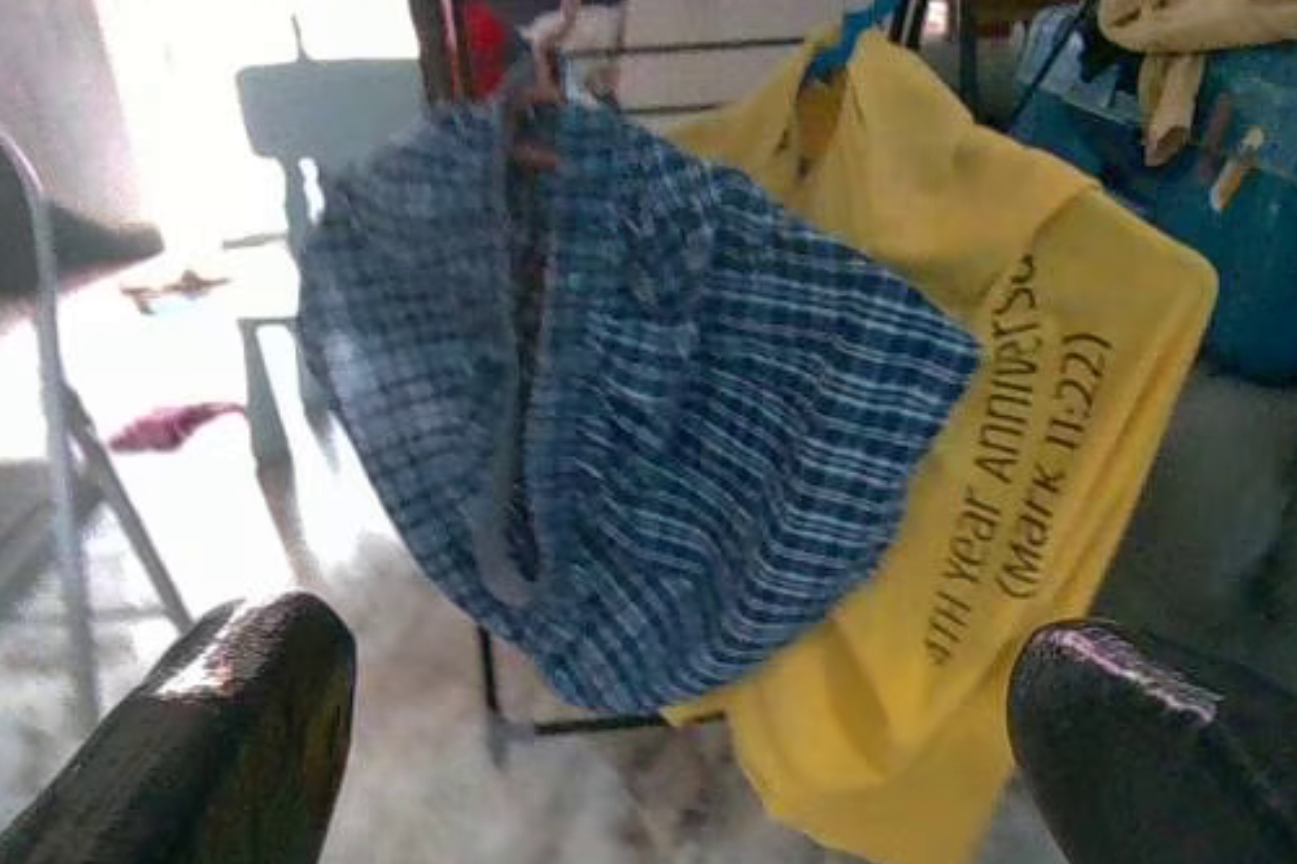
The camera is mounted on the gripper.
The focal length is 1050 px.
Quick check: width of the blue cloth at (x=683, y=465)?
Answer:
I'd put it at 37.9 cm.
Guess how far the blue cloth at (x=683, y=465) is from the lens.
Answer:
It's roughly 58.0 cm from the lens.
